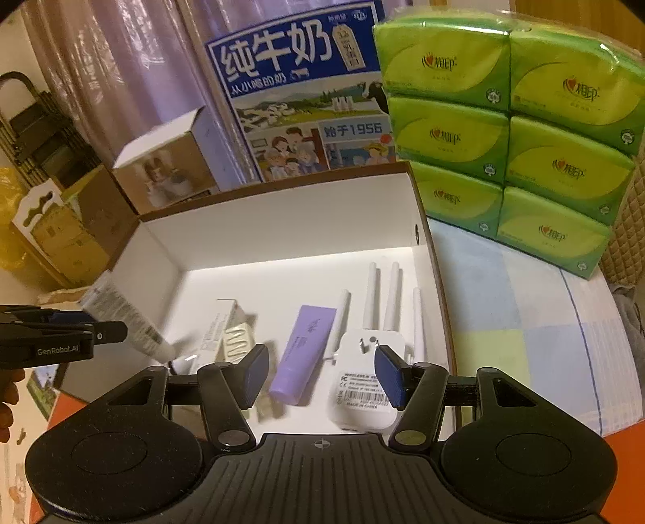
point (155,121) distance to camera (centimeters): 119.2
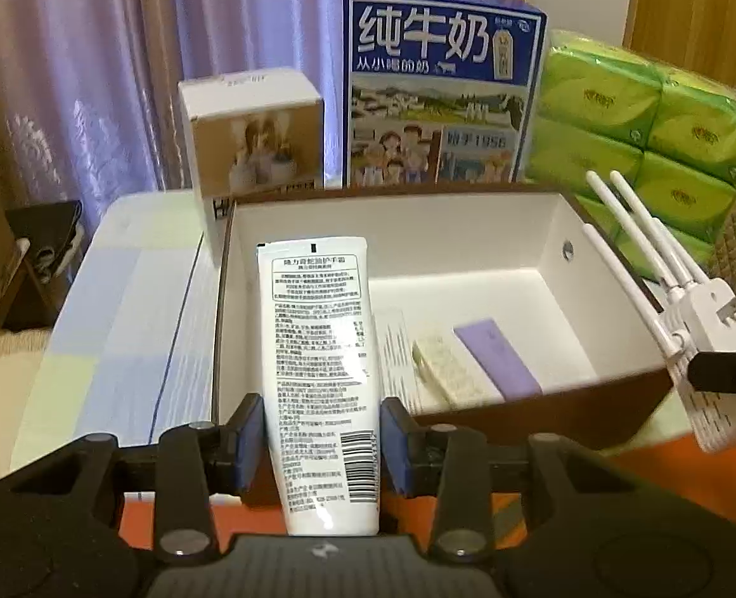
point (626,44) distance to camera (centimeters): 55.3
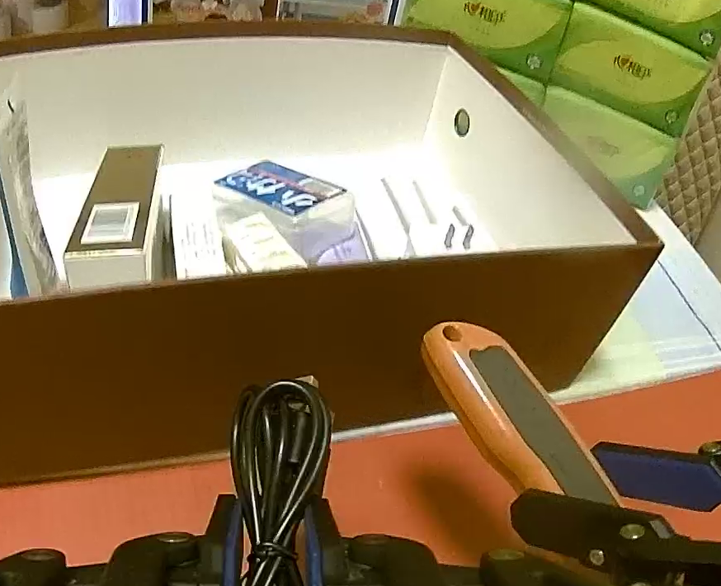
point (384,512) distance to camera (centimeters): 28.3
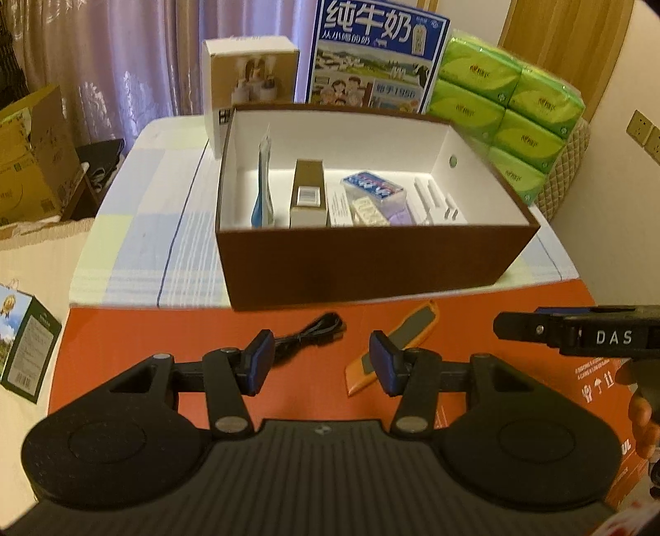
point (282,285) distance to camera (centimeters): 28.8
